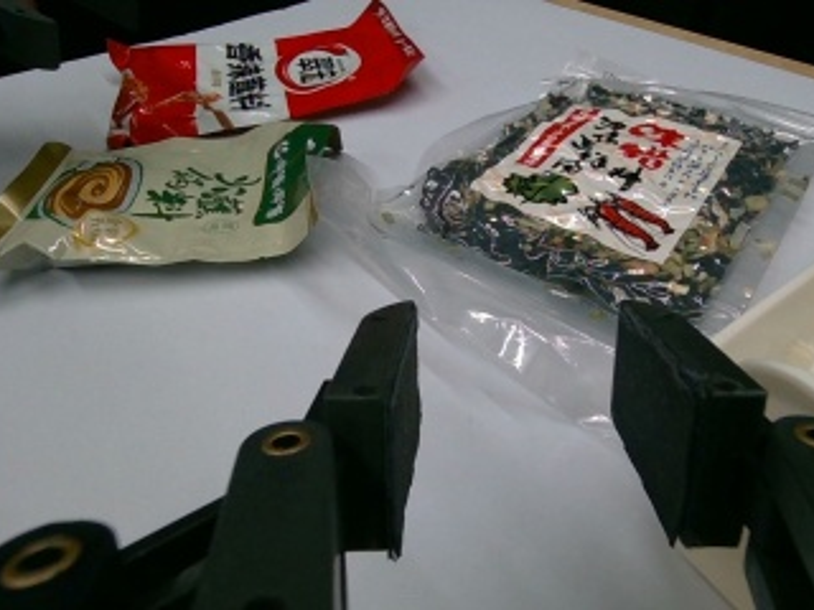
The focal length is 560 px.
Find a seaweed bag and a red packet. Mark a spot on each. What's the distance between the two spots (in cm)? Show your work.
Seaweed bag: pixel (611, 196), depth ≈ 26.3 cm
Red packet: pixel (199, 90), depth ≈ 38.1 cm
Gap across the image ≈ 27.3 cm
Depth gap = 38.1 - 26.3 = 11.8 cm
Distance = √(gap across the image² + depth gap²) = √(27.3² + 11.8²) = 29.7 cm
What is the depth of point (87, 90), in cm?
41.1
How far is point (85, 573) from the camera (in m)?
0.051
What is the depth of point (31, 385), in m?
0.217
